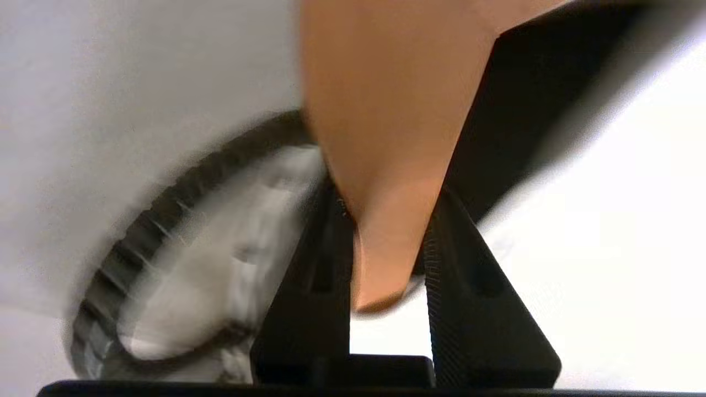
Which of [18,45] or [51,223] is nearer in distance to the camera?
[18,45]

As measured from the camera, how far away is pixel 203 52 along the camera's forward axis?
438 mm

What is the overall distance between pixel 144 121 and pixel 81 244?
226 millimetres

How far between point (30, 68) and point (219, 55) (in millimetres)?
227

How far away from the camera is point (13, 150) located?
472 mm

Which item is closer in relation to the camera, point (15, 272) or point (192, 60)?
point (192, 60)

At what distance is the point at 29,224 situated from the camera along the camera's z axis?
516 mm

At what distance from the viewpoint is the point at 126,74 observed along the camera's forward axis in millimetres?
442

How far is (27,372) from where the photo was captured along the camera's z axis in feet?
2.051

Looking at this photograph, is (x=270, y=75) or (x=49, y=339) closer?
(x=270, y=75)

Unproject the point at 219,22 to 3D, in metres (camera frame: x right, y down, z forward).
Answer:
(-0.162, -0.211, 0.425)

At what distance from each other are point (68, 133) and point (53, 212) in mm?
128

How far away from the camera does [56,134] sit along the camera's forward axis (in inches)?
18.34

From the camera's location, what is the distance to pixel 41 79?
439mm

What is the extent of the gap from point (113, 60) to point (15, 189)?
0.798 feet

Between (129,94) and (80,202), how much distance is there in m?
0.181

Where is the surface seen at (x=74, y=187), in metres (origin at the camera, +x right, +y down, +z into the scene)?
(-0.392, -0.018, 0.495)

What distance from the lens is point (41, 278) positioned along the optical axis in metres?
0.552

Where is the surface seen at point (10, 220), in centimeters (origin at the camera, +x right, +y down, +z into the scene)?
(-49.8, 3.0, 51.3)

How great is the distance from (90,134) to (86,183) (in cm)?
7.3

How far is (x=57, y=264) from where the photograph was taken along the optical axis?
1.782 ft
